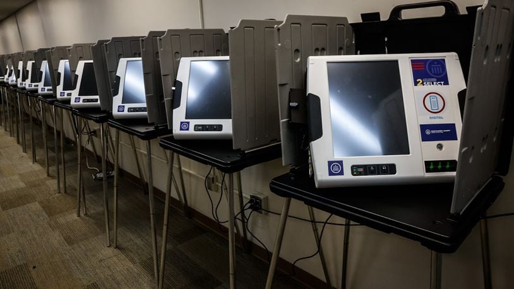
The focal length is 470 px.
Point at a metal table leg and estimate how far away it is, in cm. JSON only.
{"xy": [105, 181], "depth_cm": 273.1}
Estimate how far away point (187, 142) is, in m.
1.865
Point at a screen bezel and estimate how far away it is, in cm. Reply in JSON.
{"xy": [402, 98], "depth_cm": 131.2}
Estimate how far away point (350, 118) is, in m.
1.302
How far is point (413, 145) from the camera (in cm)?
127.7
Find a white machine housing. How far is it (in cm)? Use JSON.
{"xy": [418, 125], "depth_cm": 129.2}
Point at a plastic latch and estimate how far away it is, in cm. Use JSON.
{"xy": [298, 106], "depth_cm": 139.0}
